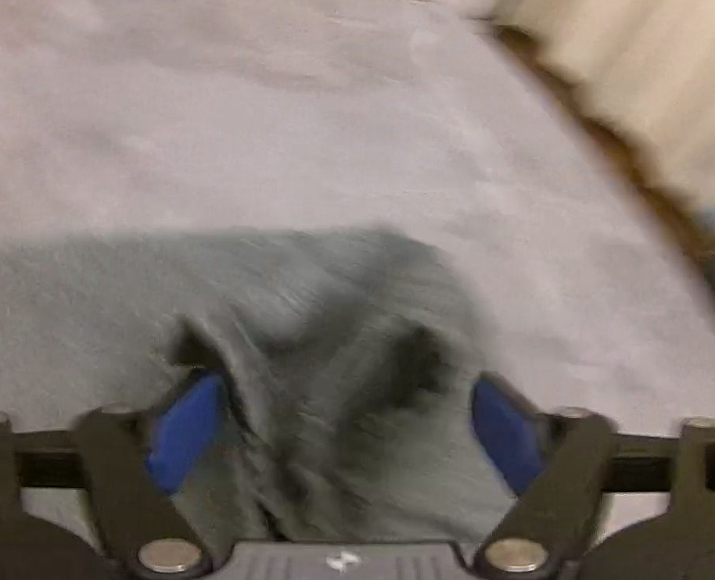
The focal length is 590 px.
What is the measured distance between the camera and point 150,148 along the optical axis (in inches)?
9.97

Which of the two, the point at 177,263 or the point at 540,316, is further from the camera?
the point at 540,316

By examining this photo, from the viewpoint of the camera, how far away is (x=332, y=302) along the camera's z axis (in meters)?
0.229

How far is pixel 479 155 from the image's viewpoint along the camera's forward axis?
34.2cm

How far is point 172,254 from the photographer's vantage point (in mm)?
222

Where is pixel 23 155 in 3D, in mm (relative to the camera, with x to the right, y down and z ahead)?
(-147, -57, 223)

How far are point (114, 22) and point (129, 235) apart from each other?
0.171 metres

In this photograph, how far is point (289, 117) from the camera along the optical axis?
0.988 ft

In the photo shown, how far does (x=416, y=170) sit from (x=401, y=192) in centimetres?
2.4

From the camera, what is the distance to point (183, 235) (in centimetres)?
23.0

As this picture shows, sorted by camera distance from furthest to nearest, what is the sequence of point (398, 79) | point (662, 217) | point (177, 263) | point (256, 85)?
point (662, 217), point (398, 79), point (256, 85), point (177, 263)

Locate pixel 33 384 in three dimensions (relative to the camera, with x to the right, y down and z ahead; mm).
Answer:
(-106, 33, 171)

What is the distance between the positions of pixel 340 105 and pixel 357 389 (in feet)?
0.614

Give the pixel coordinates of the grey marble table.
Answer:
(185, 94)

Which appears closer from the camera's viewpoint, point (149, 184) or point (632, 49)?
point (149, 184)

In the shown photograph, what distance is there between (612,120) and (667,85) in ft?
0.672

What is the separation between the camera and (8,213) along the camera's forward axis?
204mm

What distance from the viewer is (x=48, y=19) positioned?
28.6 cm

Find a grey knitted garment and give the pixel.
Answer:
(342,313)
